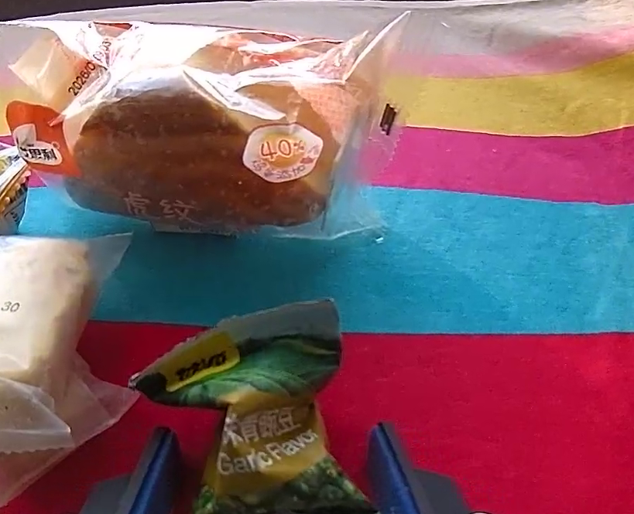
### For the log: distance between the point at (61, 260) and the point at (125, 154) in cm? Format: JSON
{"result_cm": 3}

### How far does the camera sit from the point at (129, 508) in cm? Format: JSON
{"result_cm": 7}

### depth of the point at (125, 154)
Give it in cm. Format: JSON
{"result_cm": 12}

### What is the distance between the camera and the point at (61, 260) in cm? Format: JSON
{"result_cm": 12}

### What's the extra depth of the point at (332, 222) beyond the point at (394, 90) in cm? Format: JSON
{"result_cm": 4}

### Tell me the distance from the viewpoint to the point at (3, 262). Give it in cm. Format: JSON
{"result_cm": 11}

